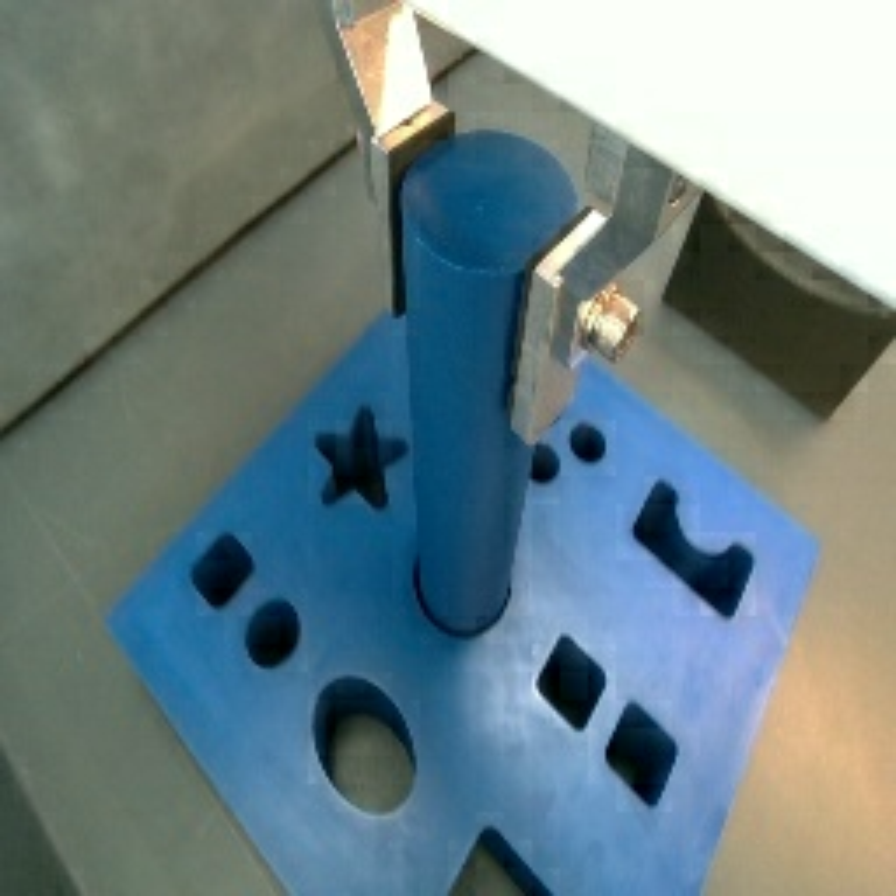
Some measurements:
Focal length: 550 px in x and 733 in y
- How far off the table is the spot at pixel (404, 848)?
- It's 4.9 centimeters up.
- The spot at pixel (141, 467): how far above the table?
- Its height is 0.0 centimeters.
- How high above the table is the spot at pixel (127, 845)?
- Its height is 0.0 centimeters.
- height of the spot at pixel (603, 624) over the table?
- Its height is 4.9 centimeters.
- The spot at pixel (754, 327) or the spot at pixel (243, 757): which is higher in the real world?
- It's the spot at pixel (243, 757).
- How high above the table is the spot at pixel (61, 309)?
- Its height is 2.4 centimeters.
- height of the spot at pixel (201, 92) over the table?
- Its height is 5.8 centimeters.
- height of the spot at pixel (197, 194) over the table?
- Its height is 2.7 centimeters.
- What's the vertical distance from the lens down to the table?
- The camera is at 27.0 centimeters.
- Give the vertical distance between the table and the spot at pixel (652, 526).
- It's 2.6 centimeters up.
